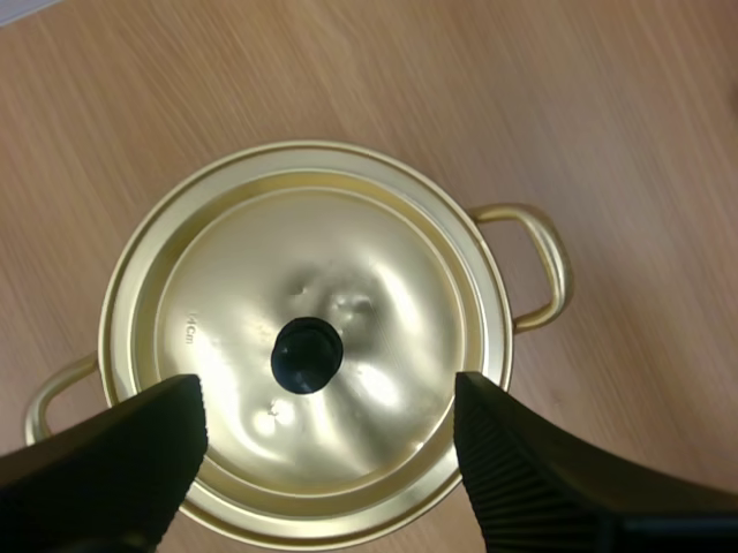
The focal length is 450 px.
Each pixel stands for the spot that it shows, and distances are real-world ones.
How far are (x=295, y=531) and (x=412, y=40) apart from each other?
0.833ft

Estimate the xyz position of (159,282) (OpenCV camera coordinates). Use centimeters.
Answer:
(-9.2, 0.3, 19.0)

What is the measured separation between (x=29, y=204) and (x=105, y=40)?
10.0 cm

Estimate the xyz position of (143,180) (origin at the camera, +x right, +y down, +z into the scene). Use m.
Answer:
(-0.130, -0.053, 0.247)

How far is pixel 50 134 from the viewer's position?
24.5cm

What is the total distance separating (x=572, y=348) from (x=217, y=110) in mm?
244

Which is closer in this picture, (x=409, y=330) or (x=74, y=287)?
(x=409, y=330)

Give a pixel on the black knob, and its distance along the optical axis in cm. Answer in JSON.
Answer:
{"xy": [306, 354], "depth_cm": 16.0}

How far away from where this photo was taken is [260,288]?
186 mm

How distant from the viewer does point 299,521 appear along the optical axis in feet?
0.593

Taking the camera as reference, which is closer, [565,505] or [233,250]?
[565,505]

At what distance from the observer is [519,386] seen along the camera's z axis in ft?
0.853

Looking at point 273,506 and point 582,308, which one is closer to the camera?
point 273,506

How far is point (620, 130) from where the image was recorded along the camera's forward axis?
0.853 feet

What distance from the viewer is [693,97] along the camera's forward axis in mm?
262

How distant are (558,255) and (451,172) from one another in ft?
0.336

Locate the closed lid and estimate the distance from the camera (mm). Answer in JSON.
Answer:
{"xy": [232, 289], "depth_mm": 187}

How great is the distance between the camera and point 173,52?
0.245m

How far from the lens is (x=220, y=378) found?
186 mm
